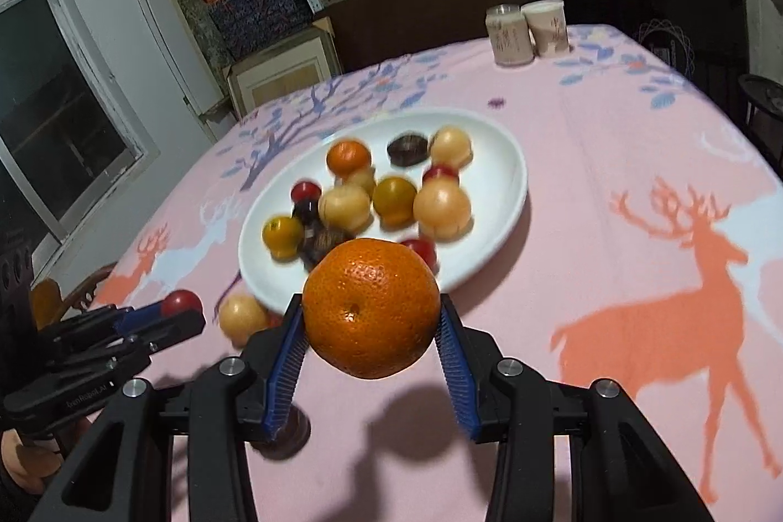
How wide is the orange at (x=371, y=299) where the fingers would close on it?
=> Looks like 4 centimetres.
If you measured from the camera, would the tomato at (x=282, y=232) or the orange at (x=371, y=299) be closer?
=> The orange, I think.
